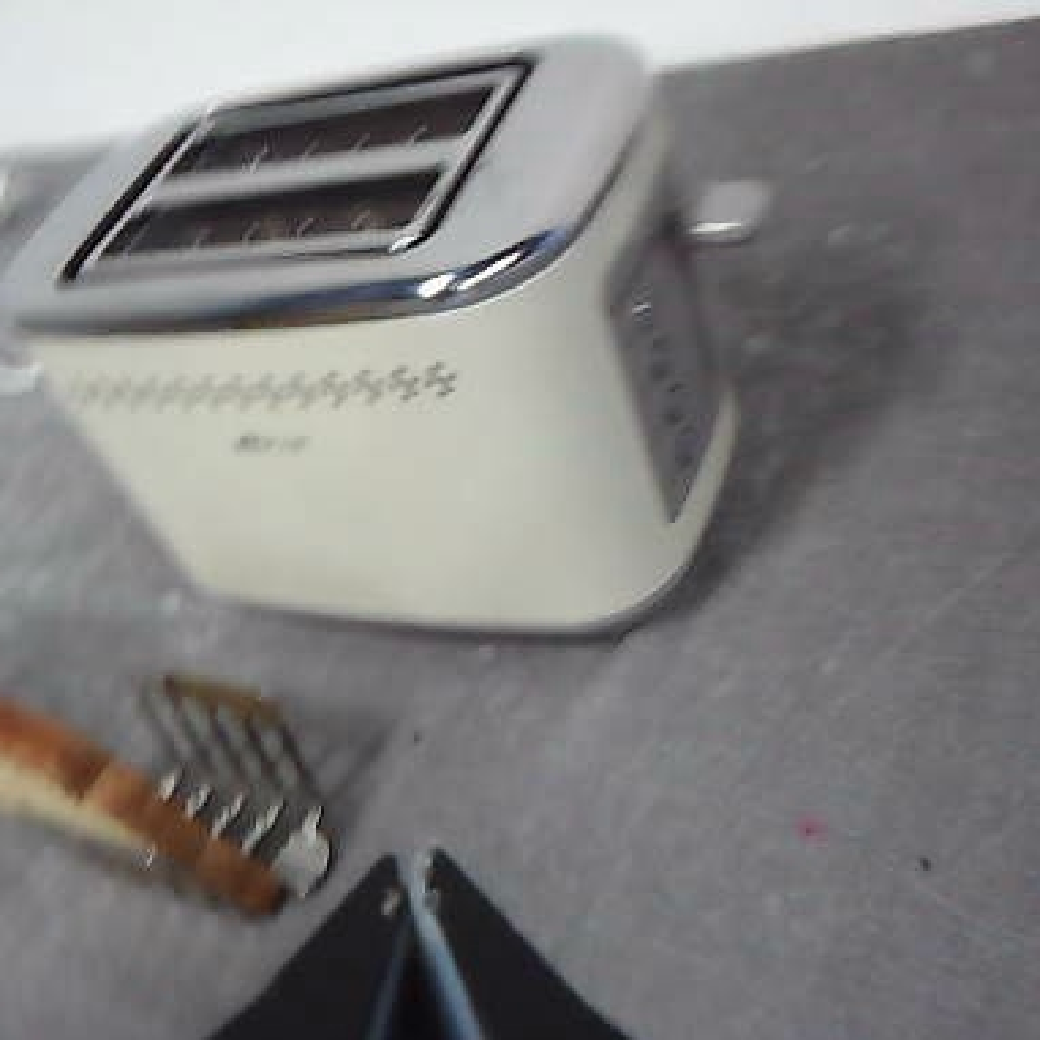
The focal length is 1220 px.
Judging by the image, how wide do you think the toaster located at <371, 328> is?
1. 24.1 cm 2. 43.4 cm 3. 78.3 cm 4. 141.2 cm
1.
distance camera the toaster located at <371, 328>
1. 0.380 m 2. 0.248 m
1.
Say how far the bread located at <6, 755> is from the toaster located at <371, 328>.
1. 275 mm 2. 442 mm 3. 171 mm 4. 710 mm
3.
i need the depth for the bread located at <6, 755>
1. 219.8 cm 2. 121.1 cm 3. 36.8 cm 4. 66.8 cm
3.
